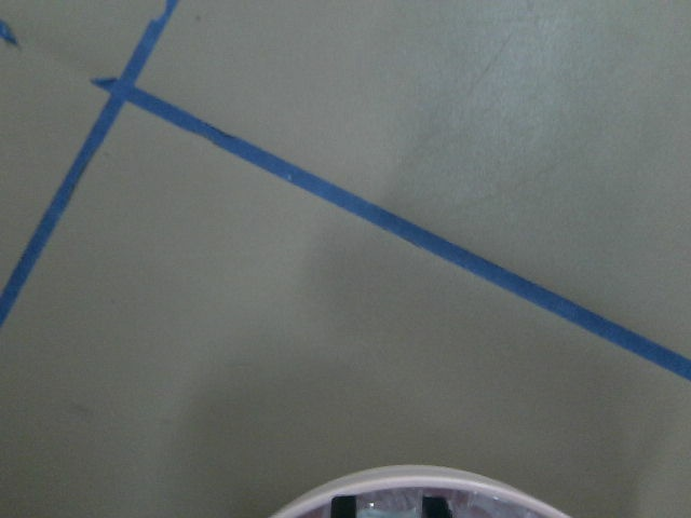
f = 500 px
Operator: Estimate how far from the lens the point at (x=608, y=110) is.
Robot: ~0.277 m
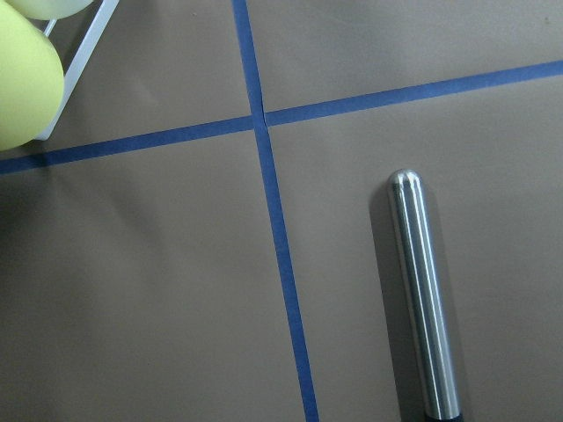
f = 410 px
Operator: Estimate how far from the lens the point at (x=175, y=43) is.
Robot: ~0.284 m
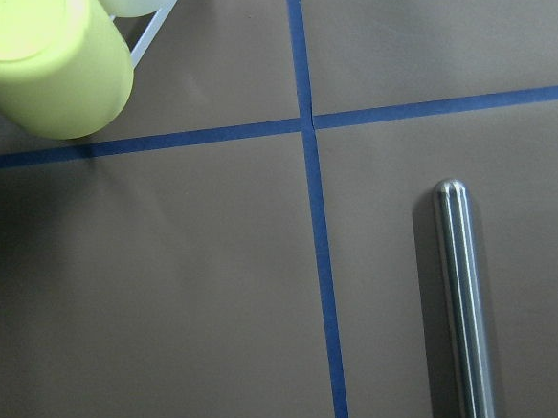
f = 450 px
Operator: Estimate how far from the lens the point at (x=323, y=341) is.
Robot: ~0.323 m
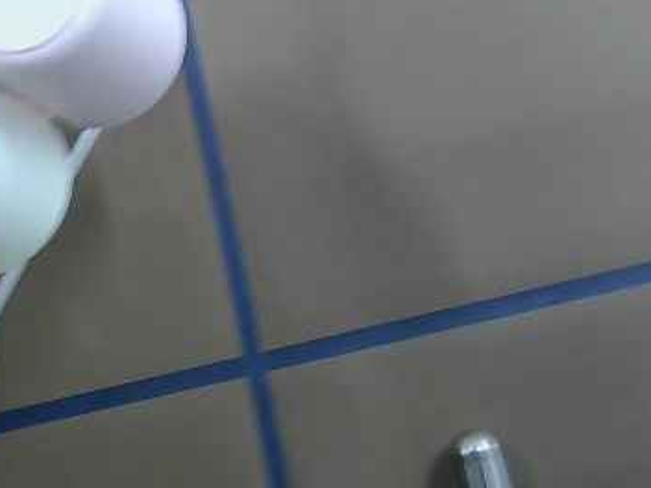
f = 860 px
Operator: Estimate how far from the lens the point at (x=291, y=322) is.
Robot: ~0.412 m
